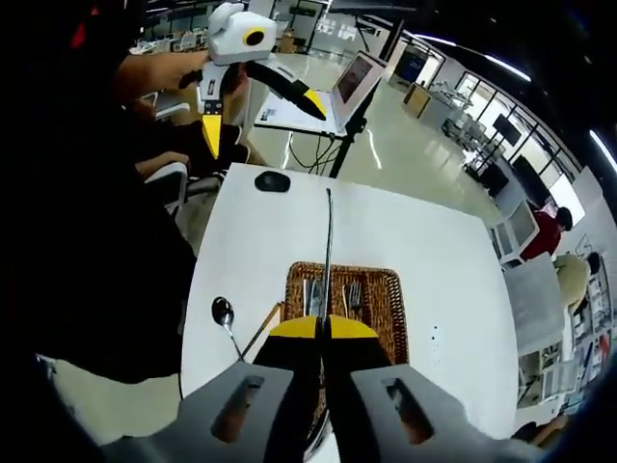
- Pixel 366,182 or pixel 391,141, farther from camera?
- pixel 391,141
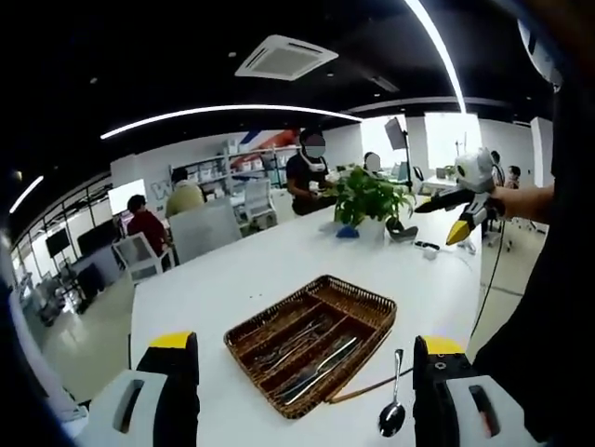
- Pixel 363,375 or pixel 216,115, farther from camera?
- pixel 216,115
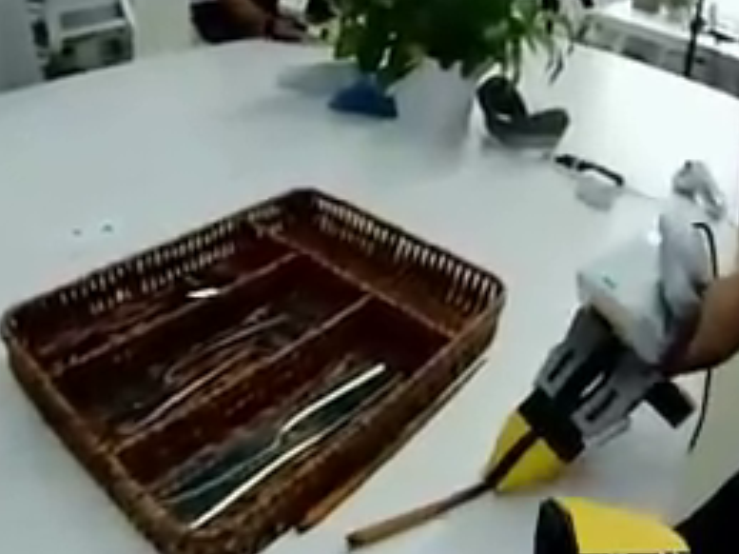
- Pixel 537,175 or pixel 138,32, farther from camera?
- pixel 138,32
